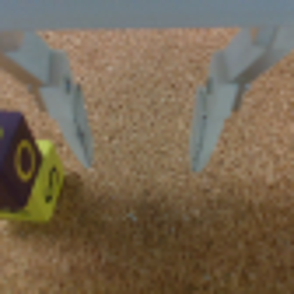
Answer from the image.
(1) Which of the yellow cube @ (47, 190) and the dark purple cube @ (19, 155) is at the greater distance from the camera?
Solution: The yellow cube
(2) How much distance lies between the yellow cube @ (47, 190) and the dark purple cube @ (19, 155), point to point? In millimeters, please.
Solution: 39 mm
